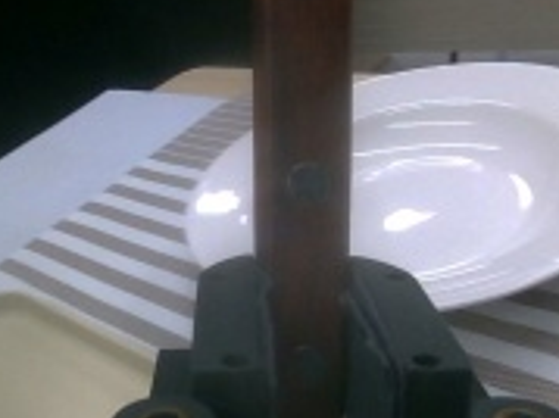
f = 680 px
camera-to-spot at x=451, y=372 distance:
0.071 metres
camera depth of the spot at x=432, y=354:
0.074 metres
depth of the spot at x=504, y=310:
0.274 metres
